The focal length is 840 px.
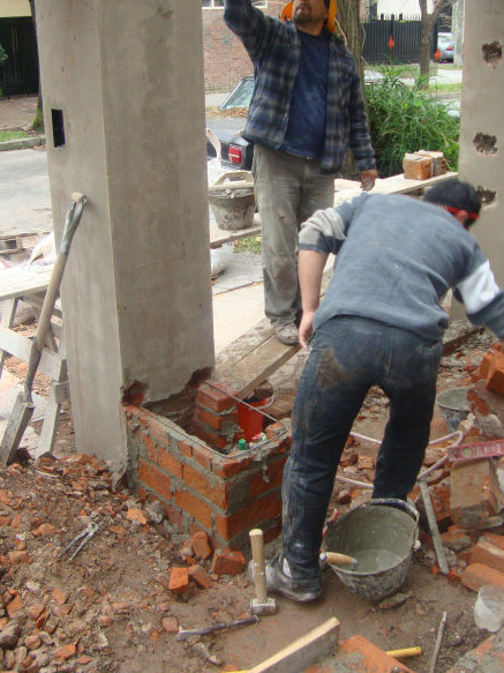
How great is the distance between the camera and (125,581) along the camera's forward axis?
144 inches

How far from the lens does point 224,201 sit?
668cm

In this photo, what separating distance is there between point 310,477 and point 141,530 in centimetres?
101

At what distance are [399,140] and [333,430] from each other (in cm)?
947

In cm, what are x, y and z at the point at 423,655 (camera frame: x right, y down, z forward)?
(68, 126, 338)

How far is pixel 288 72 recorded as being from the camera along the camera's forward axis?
456 cm

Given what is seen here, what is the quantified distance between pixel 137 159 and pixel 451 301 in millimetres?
3551

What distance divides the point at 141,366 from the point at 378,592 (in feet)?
5.03

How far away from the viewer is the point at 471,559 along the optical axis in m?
3.87

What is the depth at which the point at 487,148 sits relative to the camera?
5985mm

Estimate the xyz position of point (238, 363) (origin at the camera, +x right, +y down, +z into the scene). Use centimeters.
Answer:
(-8, 15, 468)

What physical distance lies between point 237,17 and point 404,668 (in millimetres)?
3150

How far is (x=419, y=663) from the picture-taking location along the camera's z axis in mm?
3339

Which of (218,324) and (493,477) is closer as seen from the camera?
(493,477)

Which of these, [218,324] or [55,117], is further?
[218,324]

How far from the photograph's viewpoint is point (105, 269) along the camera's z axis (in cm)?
394

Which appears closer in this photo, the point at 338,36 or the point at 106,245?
the point at 106,245

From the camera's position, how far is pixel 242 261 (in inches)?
355

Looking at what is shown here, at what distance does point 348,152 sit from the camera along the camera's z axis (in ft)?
36.8

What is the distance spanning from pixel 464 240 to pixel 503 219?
2879 mm

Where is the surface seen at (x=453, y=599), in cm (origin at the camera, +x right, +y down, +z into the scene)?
(88, 114, 368)

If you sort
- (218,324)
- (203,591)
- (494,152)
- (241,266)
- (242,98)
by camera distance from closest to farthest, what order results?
(203,591) < (494,152) < (218,324) < (241,266) < (242,98)

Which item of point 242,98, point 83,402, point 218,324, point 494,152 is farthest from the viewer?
point 242,98
